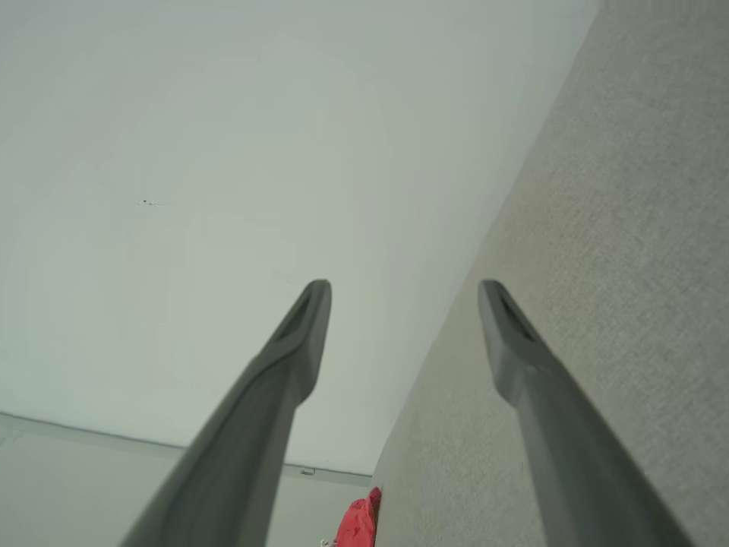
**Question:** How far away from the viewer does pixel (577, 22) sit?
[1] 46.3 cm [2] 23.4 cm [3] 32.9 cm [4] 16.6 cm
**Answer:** 1

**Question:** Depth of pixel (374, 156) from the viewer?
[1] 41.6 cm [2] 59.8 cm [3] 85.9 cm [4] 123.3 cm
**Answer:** 2

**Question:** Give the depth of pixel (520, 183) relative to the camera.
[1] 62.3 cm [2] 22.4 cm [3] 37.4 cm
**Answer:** 3

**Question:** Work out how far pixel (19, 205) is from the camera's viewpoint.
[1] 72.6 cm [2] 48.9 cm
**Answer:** 1

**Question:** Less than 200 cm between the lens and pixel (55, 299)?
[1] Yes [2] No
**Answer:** 1

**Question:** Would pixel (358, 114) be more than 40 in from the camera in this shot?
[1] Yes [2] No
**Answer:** 2

